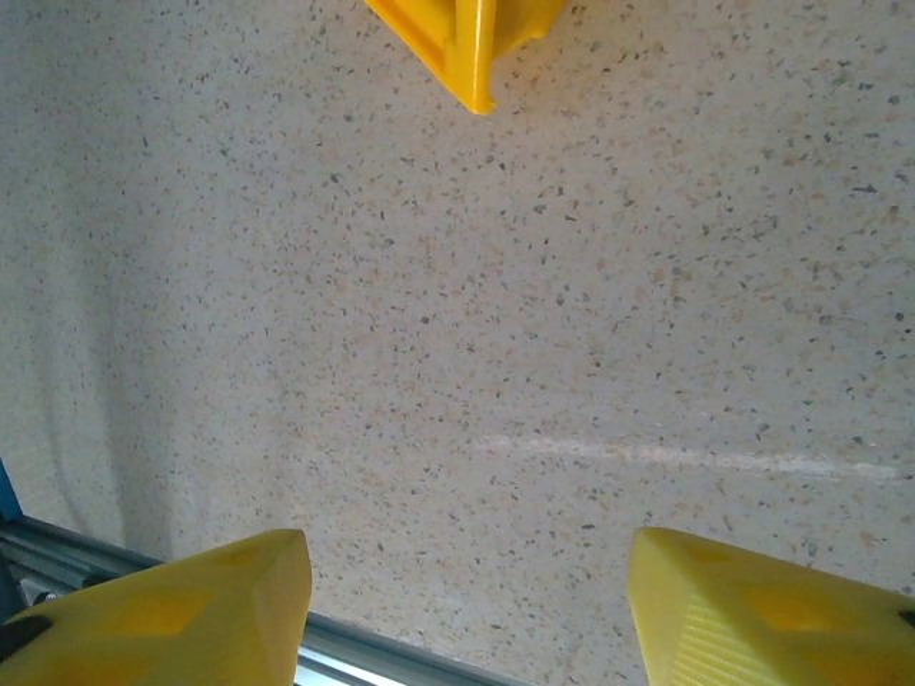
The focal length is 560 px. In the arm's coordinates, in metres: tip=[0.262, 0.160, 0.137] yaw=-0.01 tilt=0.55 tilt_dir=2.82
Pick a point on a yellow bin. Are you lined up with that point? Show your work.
Yellow bin: at (465, 43)
Spot straight below the gripper: (647, 352)
Offset right in the picture ≈ -0.039 m
Offset up in the picture ≈ 0.094 m
Picture right, in the arm's axes = (cos(yaw), sin(yaw)) = (cos(-0.01), sin(-0.01)) = (1.000, -0.010)
Picture up, in the arm's axes = (-sin(yaw), cos(yaw)) = (0.010, 1.000)
Move = offset right · picture right + offset up · picture up = -0.039 · (1.000, -0.010) + 0.094 · (0.010, 1.000) = (-0.038, 0.094) m
Target = tip + move = (0.262, 0.160) + (-0.038, 0.094) = (0.224, 0.254) m
Distance to move = √((-0.038)² + 0.094²) = 0.101 m
Lined up (within 0.02 m)? 0.101 ≥ 0.02, so no
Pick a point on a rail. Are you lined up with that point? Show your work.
Rail: at (372, 665)
Spot straight below the gripper: (647, 352)
Offset right in the picture ≈ -0.148 m
Offset up in the picture ≈ -0.225 m
Picture right, in the arm's axes = (cos(yaw), sin(yaw)) = (cos(-0.01), sin(-0.01)) = (1.000, -0.010)
Picture up, in the arm's axes = (-sin(yaw), cos(yaw)) = (0.010, 1.000)
Move = offset right · picture right + offset up · picture up = -0.148 · (1.000, -0.010) + (-0.225) · (0.010, 1.000) = (-0.150, -0.224) m
Target = tip + move = (0.262, 0.160) + (-0.150, -0.224) = (0.112, -0.064) m
Distance to move = √((-0.150)² + (-0.224)²) = 0.270 m
Lined up (within 0.02 m)? 0.270 ≥ 0.02, so no
